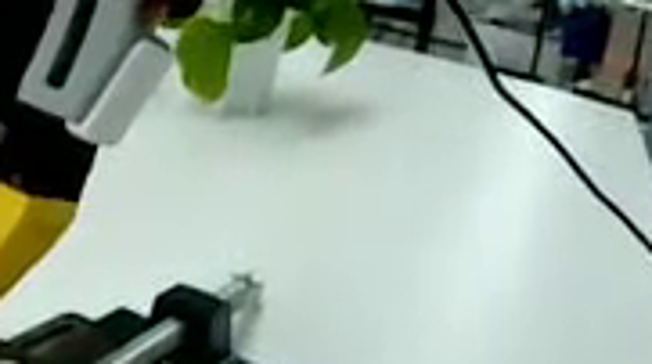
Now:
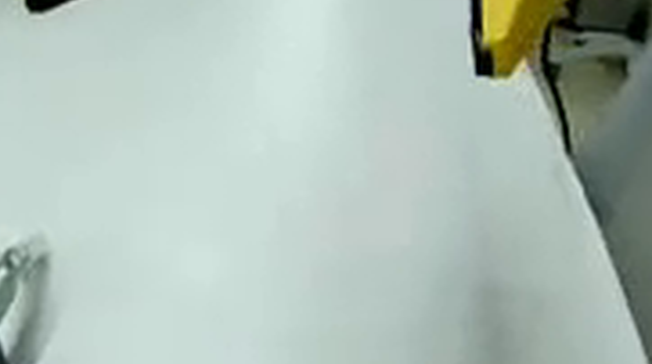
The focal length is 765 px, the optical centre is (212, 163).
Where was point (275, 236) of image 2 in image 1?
[447, 340]
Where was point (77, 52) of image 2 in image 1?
[307, 185]
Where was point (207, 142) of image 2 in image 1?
[404, 269]
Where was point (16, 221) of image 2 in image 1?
[245, 262]
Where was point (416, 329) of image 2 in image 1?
out of view
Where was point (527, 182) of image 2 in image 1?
out of view
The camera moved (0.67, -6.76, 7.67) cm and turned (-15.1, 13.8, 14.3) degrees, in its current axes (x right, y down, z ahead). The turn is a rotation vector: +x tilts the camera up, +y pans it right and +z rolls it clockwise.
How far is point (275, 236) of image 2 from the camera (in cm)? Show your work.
Same point in image 1: (447, 340)
Lens distortion: too large to triangulate
Estimated depth ~ 35.1 cm
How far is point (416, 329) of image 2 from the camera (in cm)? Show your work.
Same point in image 1: out of view, so can't triangulate
Estimated depth ~ 29.5 cm
